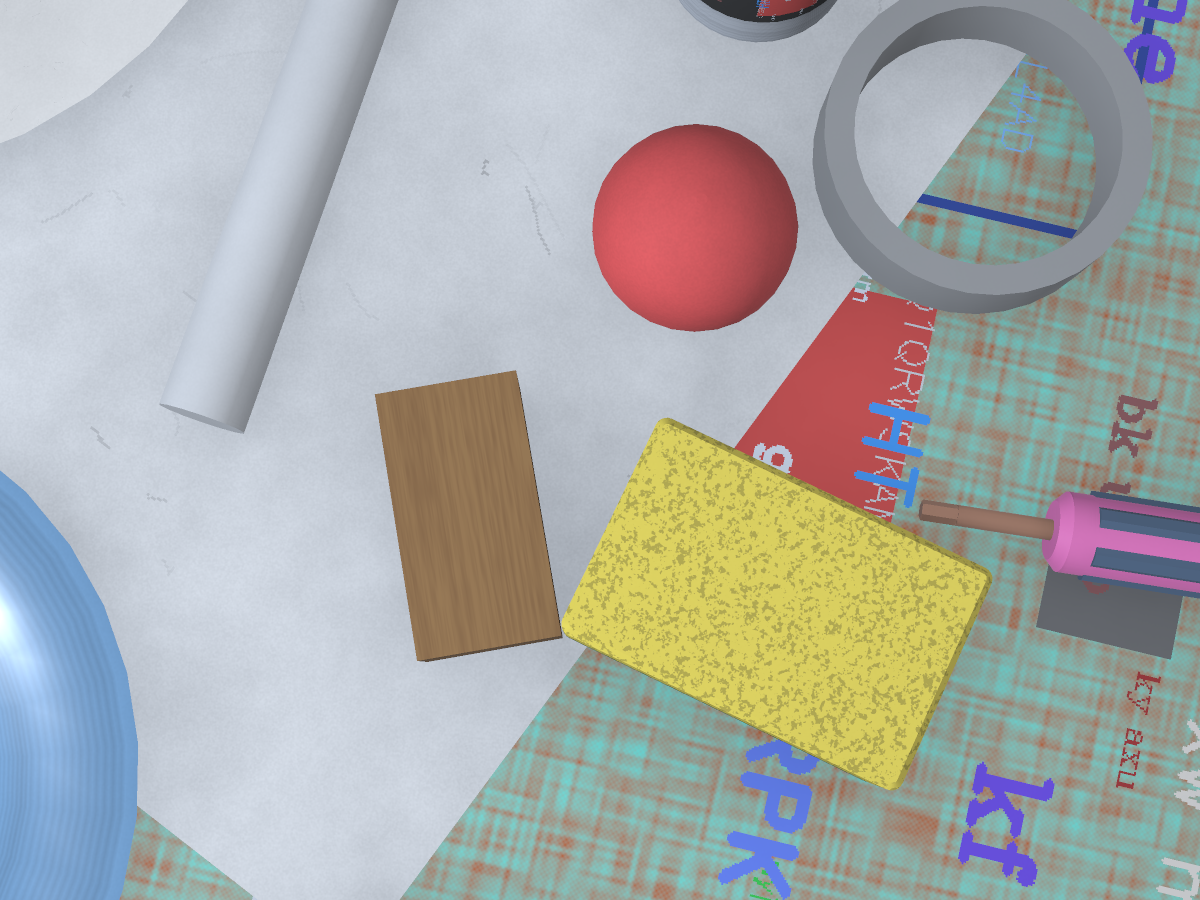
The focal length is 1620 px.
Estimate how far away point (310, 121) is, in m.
0.46
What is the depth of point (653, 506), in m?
0.43
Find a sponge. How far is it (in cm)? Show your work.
Pixel: (777, 604)
Endpoints: (608, 523), (946, 684)
Span in the image = sqrt((946 - 608)**2 + (684 - 523)**2) = 374 px
Actual span ~ 9.8 cm
Depth = focal length * actual span / span in the image = 1620 * 9.8 / 374 = 42.4 cm
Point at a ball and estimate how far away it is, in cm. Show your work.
Pixel: (695, 228)
Endpoints: (622, 301), (767, 155)
Span in the image = sqrt((767 - 622)**2 + (301 - 155)**2) = 206 px
Actual span ~ 5.5 cm
Depth = focal length * actual span / span in the image = 1620 * 5.5 / 206 = 43.3 cm
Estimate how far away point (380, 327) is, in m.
0.47
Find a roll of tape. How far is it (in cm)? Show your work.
Pixel: (1064, 56)
Endpoints: (813, 157), (1151, 157)
Span in the image = 1151 - 813 = 338 px
Actual span ~ 9.5 cm
Depth = focal length * actual span / span in the image = 1620 * 9.5 / 338 = 45.5 cm
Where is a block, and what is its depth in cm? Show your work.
Pixel: (468, 517)
Endpoints: (444, 382), (490, 650)
Span in the image = sqrt((490 - 444)**2 + (650 - 382)**2) = 272 px
Actual span ~ 7.4 cm
Depth = focal length * actual span / span in the image = 1620 * 7.4 / 272 = 44.1 cm
